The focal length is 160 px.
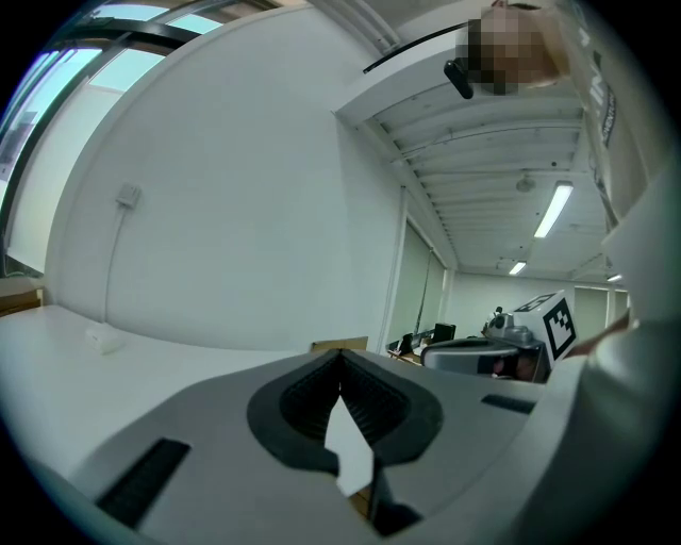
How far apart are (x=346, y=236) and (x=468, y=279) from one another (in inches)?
171.84

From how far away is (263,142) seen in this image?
63.3cm

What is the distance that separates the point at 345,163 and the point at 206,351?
1.327m

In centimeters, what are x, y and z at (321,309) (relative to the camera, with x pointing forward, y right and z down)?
(98.8, -11.8, 23.5)

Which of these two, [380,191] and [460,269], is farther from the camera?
[460,269]

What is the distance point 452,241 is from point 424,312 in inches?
64.14

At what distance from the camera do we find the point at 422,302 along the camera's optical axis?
2.869 meters

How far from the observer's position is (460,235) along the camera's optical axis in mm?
2663

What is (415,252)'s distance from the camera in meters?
2.430

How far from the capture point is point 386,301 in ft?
5.074

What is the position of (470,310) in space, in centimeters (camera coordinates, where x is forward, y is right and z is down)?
(348.8, 342.4, 101.1)

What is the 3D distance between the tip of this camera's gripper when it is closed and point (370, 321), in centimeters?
135.7

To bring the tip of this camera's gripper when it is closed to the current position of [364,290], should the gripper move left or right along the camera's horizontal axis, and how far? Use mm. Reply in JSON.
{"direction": "right", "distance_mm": 184}

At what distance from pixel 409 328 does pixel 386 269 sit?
5.199 feet

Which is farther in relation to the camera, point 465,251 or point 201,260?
point 465,251

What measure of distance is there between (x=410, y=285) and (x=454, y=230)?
1.447 metres

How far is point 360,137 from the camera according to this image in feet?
3.673

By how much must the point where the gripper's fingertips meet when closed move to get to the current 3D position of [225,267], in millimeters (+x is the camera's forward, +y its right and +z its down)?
(488, -499, -71)

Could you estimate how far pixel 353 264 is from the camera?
1.165 meters

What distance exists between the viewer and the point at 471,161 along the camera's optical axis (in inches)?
46.46

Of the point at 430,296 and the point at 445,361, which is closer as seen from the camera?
the point at 445,361

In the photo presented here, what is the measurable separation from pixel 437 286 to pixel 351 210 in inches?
136.38

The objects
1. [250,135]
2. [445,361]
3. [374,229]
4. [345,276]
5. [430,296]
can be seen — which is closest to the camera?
[445,361]

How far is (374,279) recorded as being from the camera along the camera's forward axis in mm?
1363

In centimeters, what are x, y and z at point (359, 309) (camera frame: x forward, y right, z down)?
(124.9, 14.7, 29.7)

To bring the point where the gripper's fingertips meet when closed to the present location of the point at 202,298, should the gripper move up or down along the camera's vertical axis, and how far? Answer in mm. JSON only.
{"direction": "down", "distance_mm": 56}

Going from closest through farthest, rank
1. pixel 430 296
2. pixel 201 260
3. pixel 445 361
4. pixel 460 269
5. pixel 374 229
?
pixel 445 361
pixel 201 260
pixel 374 229
pixel 430 296
pixel 460 269
